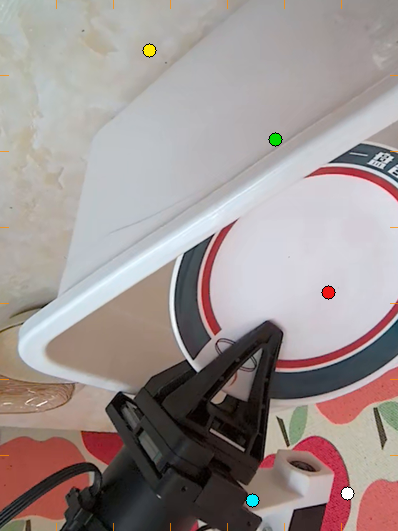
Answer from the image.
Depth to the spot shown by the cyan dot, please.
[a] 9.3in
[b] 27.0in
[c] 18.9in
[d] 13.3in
[d] 13.3in
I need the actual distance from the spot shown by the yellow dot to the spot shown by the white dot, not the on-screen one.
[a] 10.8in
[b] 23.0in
[b] 23.0in
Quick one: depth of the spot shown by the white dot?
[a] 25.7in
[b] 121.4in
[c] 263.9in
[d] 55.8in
[a] 25.7in
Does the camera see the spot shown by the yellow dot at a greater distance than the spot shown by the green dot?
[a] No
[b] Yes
[b] Yes
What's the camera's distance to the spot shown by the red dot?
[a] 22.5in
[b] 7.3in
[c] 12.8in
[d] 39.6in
[c] 12.8in
